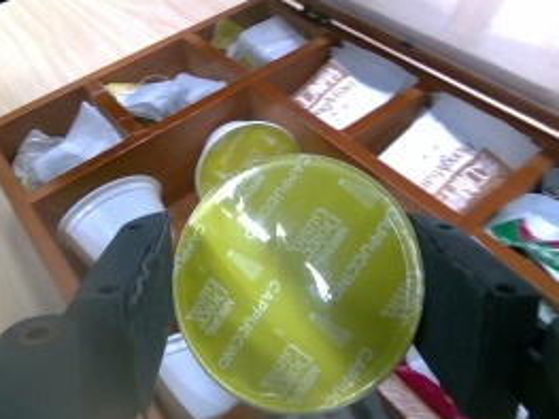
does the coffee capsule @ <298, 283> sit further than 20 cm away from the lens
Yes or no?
no
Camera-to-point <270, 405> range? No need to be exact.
8 cm
